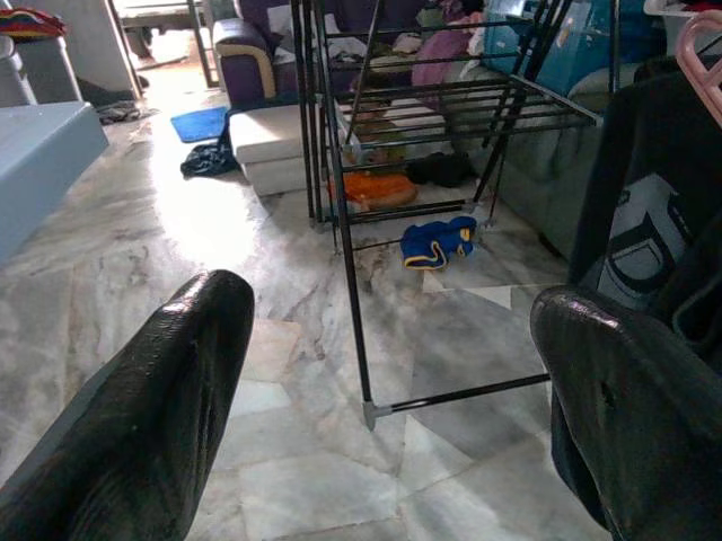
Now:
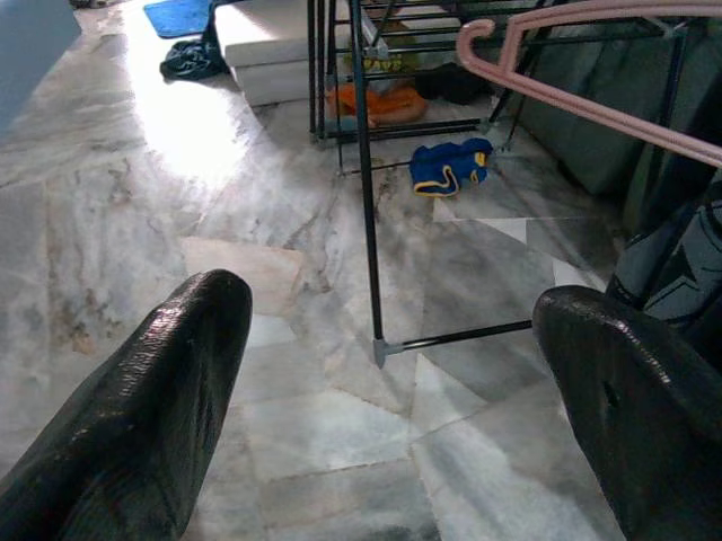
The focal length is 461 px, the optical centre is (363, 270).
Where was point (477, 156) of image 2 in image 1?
[463, 231]
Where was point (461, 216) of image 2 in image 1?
[449, 287]
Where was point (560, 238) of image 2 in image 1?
hidden
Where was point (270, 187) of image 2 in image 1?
[273, 266]
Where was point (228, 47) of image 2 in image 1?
[239, 148]
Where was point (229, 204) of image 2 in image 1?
hidden
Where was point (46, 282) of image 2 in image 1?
[65, 357]
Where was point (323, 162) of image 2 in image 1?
[321, 243]
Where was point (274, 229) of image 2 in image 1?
[275, 303]
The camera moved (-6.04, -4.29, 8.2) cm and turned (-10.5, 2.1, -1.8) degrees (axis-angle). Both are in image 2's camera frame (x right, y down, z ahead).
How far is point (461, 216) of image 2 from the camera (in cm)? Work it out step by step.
Match in image 1: (449, 287)
Lens distortion: small
Corrected for the turn = (449, 287) rotated by (10.5, -2.1, 1.8) degrees = (433, 205)
Disparity in x = 433 - 461 = -28 px
Pixels from centre = 433 - 363 = 70 px
Depth = (focal length * move right - pixels from centre * move ahead) / disparity = (461 * (-6.04) - 70 * 8.2) / (-28) = (-2784.44 - 574) / (-28) = -3358.44 / (-28) = 119.9 cm
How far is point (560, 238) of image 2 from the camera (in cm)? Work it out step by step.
Match in image 1: hidden, so can't triangulate
Estimated depth: about 115.6 cm
